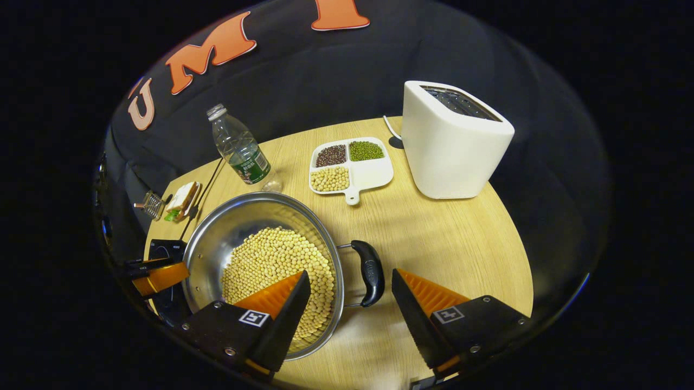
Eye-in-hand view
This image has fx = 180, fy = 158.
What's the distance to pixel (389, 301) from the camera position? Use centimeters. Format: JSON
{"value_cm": 17}
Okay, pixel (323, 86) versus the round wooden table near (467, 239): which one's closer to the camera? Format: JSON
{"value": "round wooden table near (467, 239)"}
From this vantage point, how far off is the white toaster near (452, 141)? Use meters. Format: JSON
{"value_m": 0.16}
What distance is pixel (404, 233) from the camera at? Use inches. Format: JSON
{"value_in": 9}
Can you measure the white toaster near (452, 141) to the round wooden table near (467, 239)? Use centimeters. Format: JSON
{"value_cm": 15}
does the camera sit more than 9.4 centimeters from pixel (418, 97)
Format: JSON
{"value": true}
